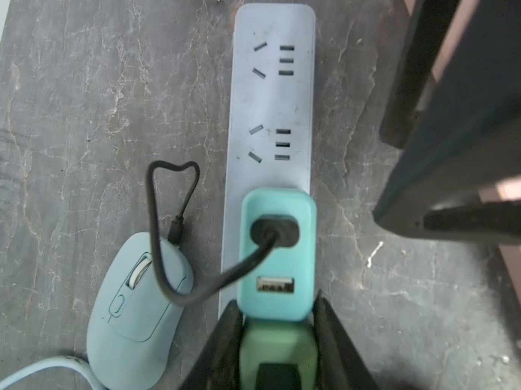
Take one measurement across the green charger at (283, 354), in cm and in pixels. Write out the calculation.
Physical size: about 2.1 cm
Edge pixels: (239, 354), (318, 354)
Size in pixels = 318 - 239 = 79 px
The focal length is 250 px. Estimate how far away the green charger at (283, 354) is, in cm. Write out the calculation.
Depth = focal length * physical size / size in pixels = 250 * 2.1 / 79 = 6.6 cm
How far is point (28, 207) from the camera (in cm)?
26.0
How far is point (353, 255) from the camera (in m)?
0.144
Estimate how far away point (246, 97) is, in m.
0.128
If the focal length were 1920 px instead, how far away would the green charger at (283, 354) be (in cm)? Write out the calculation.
Depth = focal length * physical size / size in pixels = 1920 * 2.1 / 79 = 51.0 cm
